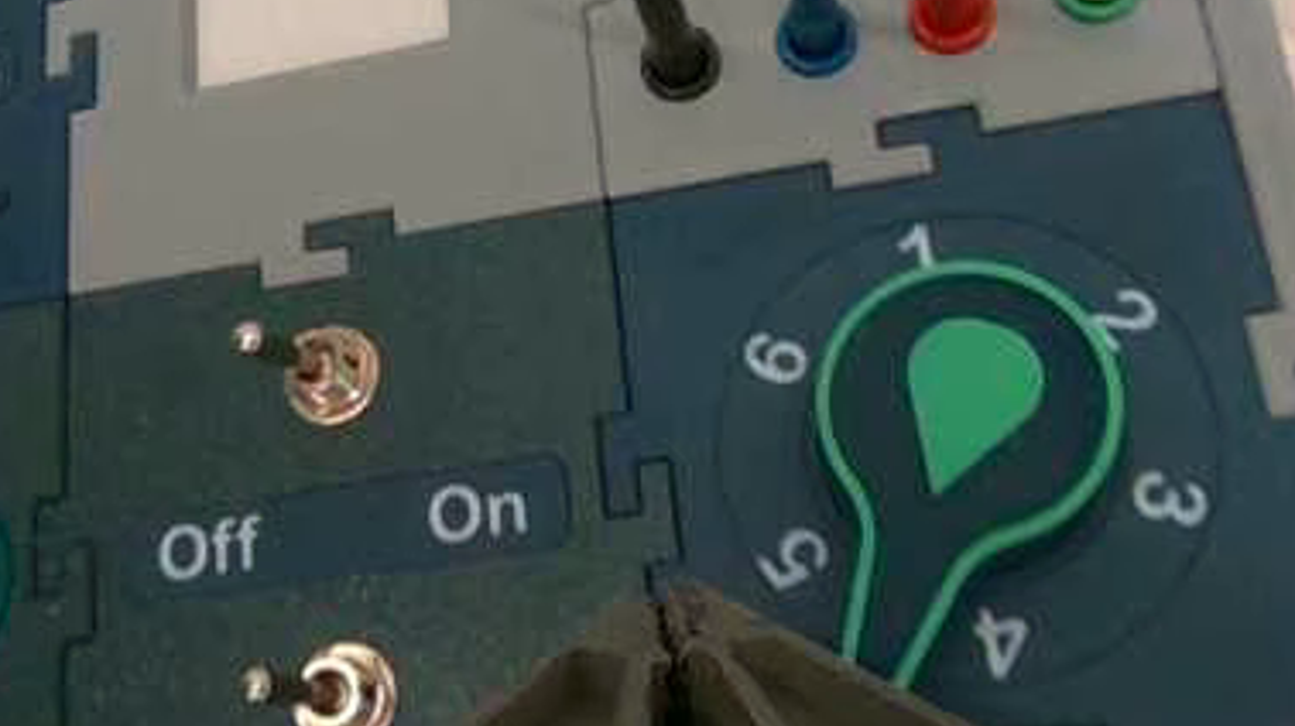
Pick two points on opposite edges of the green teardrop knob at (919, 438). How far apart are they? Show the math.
True size ≈ 3.7 cm
Endpoints: (827, 348), (1025, 542)
Apparent size = sqrt((1025 - 827)^2 + (542 - 348)^2) = 277 px
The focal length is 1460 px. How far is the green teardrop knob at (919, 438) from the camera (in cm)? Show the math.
Depth = focal length * true size / apparent size = 1460 * 3.7 / 277 = 19.5 cm
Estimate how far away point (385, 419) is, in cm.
23.7
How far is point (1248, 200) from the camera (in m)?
0.218
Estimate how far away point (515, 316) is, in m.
0.238
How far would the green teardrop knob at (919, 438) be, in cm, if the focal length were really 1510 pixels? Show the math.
Depth = focal length * true size / apparent size = 1510 * 3.7 / 277 = 20.2 cm
